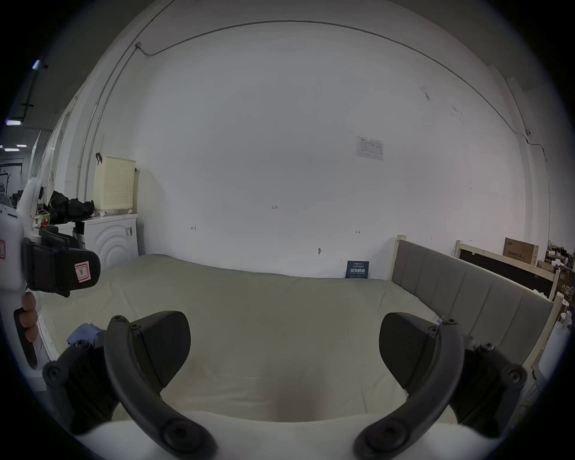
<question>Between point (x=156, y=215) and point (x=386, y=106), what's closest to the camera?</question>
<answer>point (x=386, y=106)</answer>
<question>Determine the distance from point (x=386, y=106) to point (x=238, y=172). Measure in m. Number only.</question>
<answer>1.345</answer>
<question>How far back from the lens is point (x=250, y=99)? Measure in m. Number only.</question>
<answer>1.060</answer>
